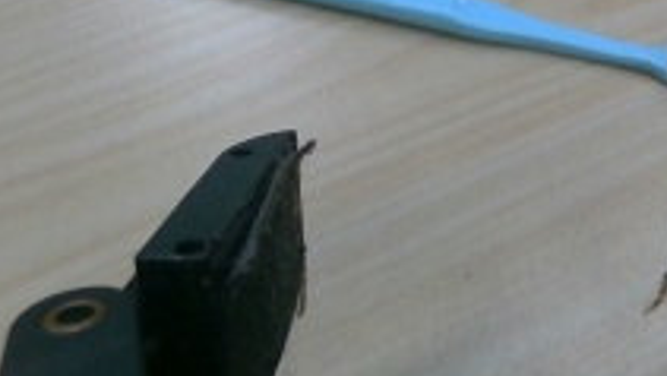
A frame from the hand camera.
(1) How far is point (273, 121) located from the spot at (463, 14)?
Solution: It's about 2.3 inches.
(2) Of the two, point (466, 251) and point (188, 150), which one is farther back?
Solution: It's point (188, 150).
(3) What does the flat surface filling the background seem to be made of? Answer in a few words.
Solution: Wood or wood-effect laminate
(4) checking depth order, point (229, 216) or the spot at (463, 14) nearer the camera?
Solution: Point (229, 216) is the nearer one.
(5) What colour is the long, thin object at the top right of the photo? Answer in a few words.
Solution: Light blue
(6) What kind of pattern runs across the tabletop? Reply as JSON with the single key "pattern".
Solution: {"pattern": "wood grain streaks"}
